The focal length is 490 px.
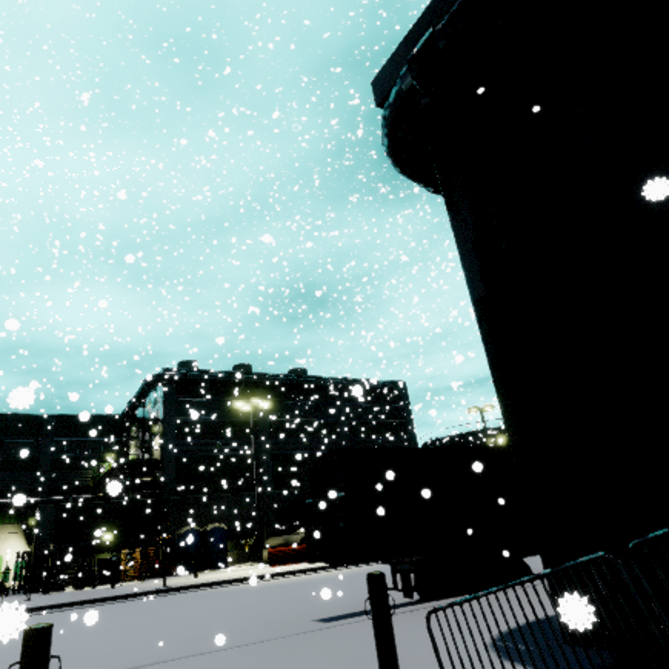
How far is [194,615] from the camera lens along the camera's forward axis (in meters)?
14.6

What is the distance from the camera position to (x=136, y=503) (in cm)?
3459

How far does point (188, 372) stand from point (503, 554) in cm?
3072

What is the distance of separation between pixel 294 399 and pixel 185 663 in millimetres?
37108

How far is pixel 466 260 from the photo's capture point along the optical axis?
874 cm

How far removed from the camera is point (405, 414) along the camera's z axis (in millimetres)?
49963

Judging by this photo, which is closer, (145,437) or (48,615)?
(48,615)

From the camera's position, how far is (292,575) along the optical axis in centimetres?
2463

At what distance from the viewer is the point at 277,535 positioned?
3938 cm

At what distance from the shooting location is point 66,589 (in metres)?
30.1

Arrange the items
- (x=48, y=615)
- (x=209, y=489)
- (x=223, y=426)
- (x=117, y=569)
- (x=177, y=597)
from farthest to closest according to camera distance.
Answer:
(x=223, y=426) > (x=209, y=489) > (x=117, y=569) > (x=177, y=597) > (x=48, y=615)

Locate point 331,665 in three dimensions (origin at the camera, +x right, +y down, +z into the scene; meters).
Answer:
(-0.09, 4.41, 6.78)

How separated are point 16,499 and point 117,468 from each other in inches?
1370

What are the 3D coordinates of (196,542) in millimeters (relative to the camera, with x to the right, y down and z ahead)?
(-9811, 14477, 34119)

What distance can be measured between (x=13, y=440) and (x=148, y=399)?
14466 millimetres

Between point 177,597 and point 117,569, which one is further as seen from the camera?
point 117,569

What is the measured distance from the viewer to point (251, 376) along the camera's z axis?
4156 centimetres

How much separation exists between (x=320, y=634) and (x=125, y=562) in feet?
91.5

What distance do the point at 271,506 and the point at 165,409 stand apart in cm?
1145

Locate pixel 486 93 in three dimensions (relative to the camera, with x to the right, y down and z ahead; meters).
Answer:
(2.80, -4.51, 9.32)

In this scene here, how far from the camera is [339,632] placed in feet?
29.0

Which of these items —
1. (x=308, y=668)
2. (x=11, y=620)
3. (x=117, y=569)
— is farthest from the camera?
(x=117, y=569)

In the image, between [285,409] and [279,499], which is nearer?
[279,499]
